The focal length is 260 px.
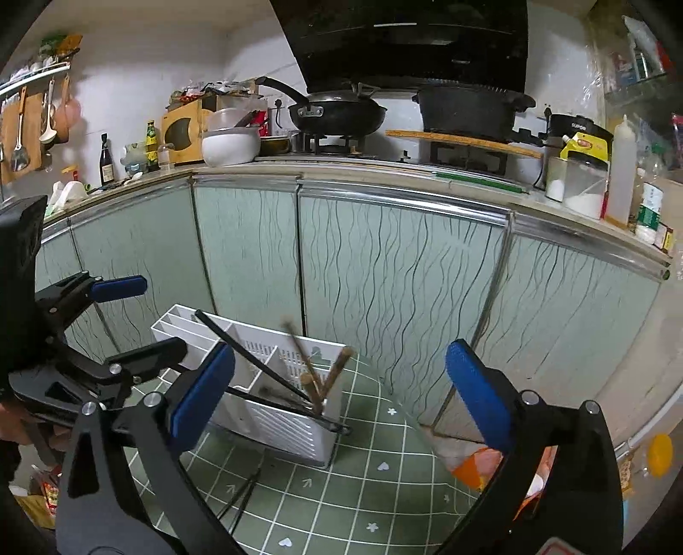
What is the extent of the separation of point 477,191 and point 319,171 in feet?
1.054

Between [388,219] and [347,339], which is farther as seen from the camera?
[347,339]

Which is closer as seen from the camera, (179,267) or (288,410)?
(288,410)

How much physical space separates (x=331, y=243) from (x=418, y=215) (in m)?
0.208

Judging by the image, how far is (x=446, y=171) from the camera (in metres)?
0.480

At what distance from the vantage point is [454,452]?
621 millimetres

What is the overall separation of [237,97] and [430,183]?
3.147 ft

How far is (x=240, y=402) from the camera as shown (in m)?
0.233

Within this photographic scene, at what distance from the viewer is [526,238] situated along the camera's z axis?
1.208 ft

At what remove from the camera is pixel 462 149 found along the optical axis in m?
0.644

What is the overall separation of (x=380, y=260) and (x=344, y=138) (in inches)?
21.61

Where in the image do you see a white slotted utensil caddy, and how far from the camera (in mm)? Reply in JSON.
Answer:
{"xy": [282, 422], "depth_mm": 231}

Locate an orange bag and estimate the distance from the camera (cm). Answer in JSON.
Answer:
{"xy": [478, 465], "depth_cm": 41.0}

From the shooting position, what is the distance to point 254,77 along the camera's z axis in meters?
1.083

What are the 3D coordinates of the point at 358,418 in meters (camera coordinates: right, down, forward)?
(0.032, 0.231, 0.371)

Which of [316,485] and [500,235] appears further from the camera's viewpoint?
[500,235]

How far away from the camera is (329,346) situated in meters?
0.271

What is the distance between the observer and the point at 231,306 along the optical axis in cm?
91.7

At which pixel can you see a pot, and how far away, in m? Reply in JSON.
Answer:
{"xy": [470, 111], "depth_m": 0.501}

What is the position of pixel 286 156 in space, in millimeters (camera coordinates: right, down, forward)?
(-155, -346, 716)
